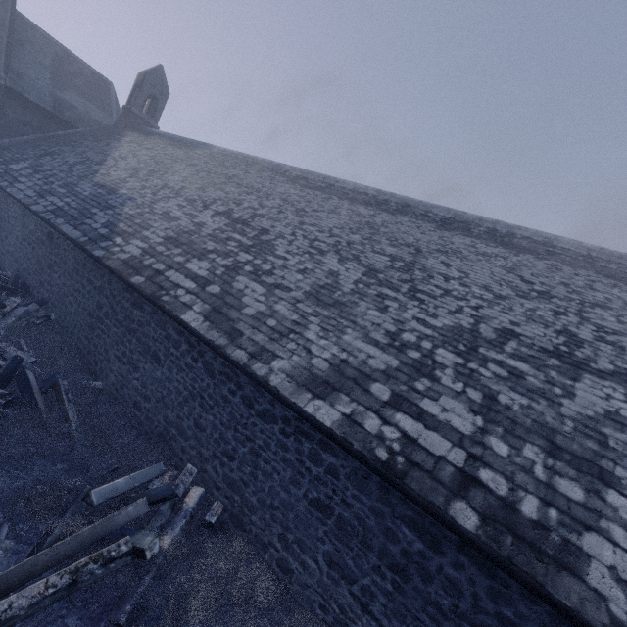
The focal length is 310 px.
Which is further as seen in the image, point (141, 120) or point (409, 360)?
point (141, 120)

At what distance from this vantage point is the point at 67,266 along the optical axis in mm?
9508

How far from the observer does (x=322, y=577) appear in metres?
4.65

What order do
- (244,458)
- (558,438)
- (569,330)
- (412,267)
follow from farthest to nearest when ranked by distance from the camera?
1. (412,267)
2. (569,330)
3. (244,458)
4. (558,438)

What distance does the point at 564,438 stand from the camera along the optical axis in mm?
4590

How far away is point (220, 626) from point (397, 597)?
2301mm

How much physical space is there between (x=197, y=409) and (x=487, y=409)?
207 inches

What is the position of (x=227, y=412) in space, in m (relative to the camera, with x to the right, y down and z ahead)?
(-1.61, 1.87, 5.90)

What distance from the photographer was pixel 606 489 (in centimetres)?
408

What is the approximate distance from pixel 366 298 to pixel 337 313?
92 cm

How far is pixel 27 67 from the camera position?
61.5ft

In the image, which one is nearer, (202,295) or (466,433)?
(466,433)

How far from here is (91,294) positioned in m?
8.66

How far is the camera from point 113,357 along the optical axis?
780 centimetres

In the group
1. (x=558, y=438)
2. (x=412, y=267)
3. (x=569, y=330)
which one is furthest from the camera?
(x=412, y=267)

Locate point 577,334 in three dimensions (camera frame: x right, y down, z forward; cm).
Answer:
(533, 42, 632)

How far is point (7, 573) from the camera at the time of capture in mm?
3531

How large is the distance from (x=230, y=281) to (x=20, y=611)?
19.3ft

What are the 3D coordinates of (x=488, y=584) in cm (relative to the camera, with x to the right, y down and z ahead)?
(208, 322, 373)

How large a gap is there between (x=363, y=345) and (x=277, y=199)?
7.86 m

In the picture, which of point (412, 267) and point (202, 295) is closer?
point (202, 295)

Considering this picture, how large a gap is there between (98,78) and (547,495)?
33.1 meters

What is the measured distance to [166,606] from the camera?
377 cm
